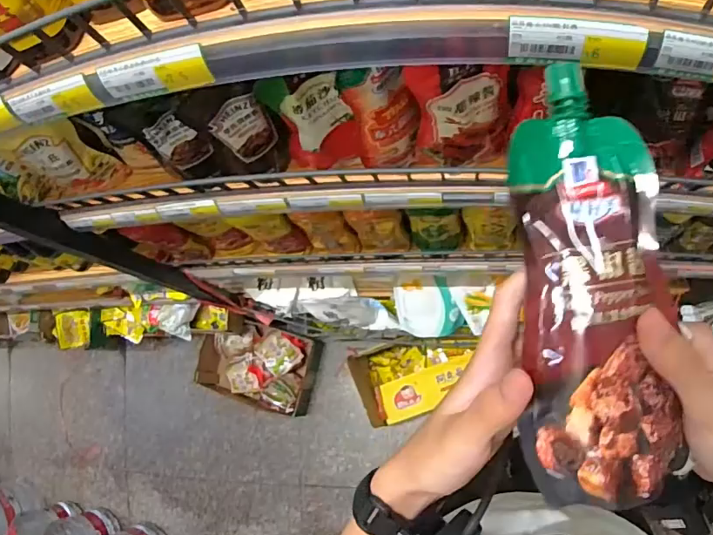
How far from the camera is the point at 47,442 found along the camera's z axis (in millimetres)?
1505

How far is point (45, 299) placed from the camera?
4.114ft

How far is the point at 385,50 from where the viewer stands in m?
0.370

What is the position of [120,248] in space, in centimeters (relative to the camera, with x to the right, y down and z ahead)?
(-39.1, -3.9, 82.0)

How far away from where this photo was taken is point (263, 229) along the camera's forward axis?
80.1cm

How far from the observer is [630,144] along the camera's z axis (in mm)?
225

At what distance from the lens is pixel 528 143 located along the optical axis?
22.7 centimetres

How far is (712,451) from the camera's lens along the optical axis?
203mm

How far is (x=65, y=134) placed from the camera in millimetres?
488

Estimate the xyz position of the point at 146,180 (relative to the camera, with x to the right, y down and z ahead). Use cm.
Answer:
(-25.1, -10.8, 59.8)

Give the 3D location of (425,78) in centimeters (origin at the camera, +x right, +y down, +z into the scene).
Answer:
(4.9, -14.6, 39.0)

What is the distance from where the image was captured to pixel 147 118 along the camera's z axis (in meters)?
0.445
